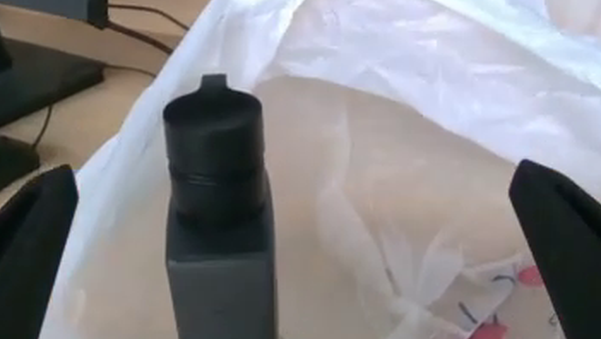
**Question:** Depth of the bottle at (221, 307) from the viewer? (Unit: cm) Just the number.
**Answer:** 17.0

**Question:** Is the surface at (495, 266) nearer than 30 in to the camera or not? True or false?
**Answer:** True

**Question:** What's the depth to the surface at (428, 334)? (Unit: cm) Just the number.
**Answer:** 26.7

